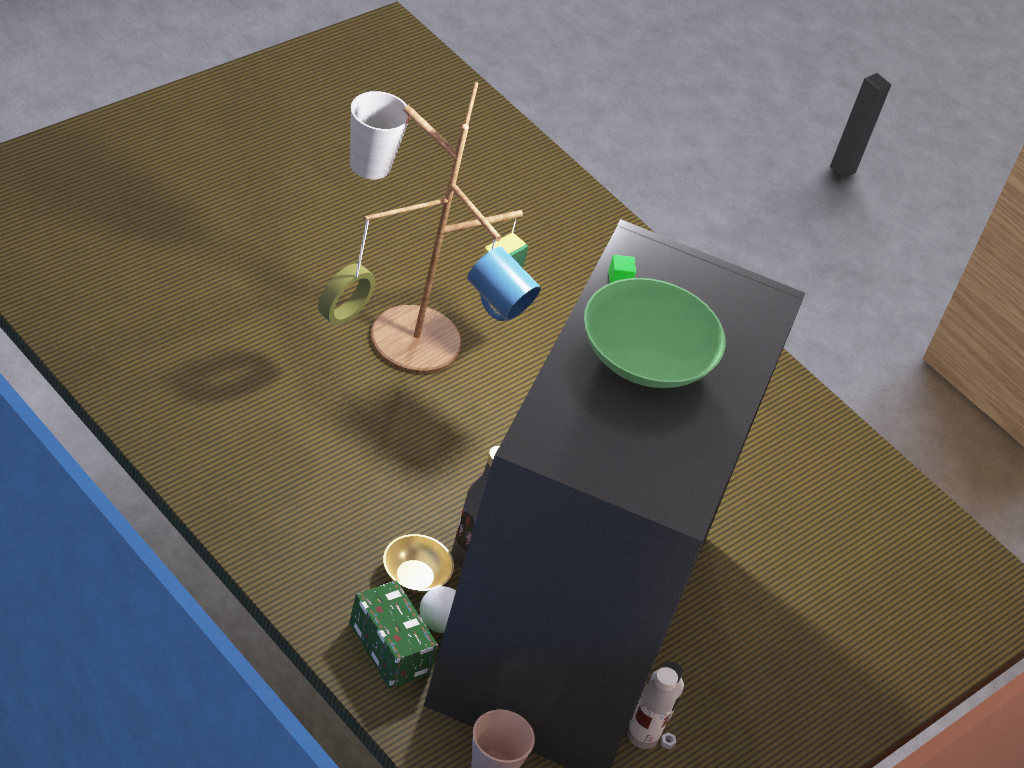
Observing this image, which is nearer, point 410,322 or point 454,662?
point 454,662

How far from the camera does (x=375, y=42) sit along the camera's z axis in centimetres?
405.5

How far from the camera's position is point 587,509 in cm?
267.4

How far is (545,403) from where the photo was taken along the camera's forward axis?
2.748 metres

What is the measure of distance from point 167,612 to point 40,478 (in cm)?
29.6

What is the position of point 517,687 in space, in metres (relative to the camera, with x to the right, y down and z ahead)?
(0.007, 0.411, 2.949)

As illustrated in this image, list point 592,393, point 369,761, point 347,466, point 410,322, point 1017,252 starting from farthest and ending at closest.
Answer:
point 1017,252 > point 369,761 > point 410,322 > point 347,466 > point 592,393

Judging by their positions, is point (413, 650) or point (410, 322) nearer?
point (413, 650)

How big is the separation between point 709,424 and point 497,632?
1.325ft

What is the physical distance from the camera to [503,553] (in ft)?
9.126

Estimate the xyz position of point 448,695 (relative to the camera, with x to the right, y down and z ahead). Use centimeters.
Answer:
(-8.8, 43.1, 301.4)

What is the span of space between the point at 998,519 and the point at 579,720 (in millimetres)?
1792

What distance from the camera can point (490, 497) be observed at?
2722 millimetres

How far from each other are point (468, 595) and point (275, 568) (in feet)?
1.374

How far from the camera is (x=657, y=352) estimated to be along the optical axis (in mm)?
2845

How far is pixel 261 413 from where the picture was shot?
336.7 centimetres

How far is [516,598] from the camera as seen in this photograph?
2.830m
